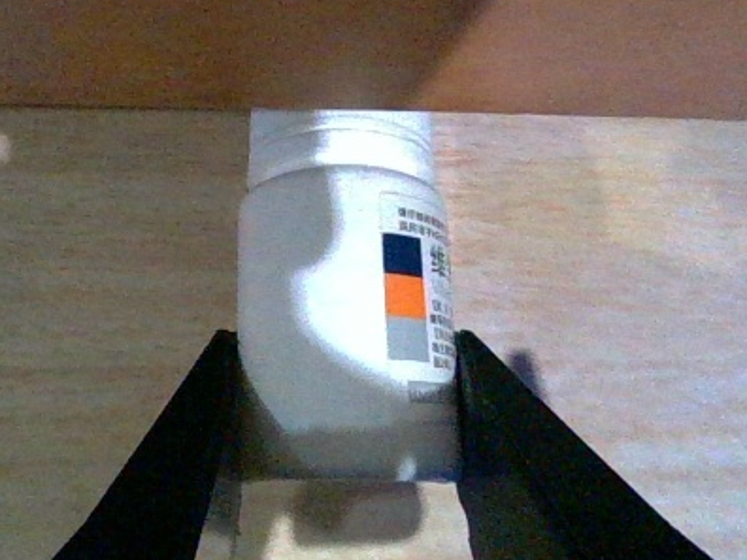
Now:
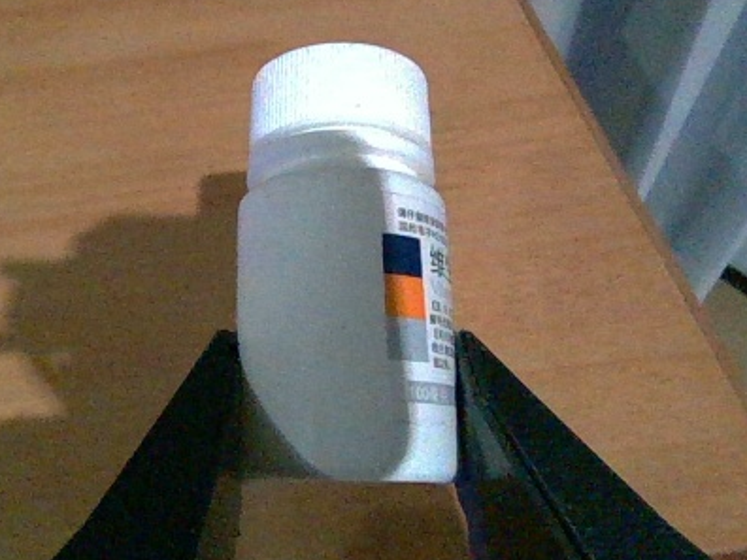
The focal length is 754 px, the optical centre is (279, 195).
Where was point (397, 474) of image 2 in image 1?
moved
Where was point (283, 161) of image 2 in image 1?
moved
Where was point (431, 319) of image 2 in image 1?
moved
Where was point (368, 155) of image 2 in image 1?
moved
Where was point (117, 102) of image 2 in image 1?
out of view
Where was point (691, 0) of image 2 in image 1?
out of view
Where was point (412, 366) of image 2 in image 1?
moved
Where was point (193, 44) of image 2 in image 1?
out of view
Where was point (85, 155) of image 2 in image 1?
out of view
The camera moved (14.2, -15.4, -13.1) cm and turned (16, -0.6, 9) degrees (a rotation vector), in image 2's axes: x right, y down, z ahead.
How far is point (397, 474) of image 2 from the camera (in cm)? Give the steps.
Match in image 1: it moved, so can't triangulate
Depth ≈ 8.4 cm
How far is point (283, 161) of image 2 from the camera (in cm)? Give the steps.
Match in image 1: it moved, so can't triangulate
Depth ≈ 10.2 cm
